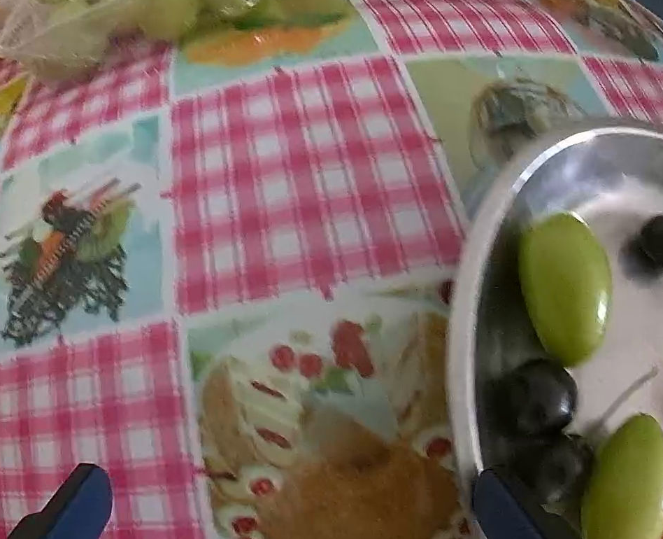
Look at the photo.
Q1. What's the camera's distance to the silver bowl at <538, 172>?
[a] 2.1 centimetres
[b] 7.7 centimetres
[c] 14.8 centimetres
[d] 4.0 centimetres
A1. [c] 14.8 centimetres

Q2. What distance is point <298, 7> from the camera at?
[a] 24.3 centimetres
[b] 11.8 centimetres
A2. [a] 24.3 centimetres

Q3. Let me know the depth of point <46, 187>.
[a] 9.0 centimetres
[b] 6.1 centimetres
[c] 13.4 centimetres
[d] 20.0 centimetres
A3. [d] 20.0 centimetres

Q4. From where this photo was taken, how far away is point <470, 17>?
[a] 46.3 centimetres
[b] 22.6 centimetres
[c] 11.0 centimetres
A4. [b] 22.6 centimetres

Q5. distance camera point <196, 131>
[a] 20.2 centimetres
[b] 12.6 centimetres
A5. [a] 20.2 centimetres

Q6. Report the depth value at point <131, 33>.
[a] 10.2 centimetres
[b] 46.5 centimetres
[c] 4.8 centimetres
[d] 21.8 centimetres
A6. [d] 21.8 centimetres

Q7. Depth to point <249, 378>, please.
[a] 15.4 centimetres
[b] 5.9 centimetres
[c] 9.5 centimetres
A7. [a] 15.4 centimetres

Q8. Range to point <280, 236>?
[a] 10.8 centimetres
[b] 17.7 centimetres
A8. [b] 17.7 centimetres

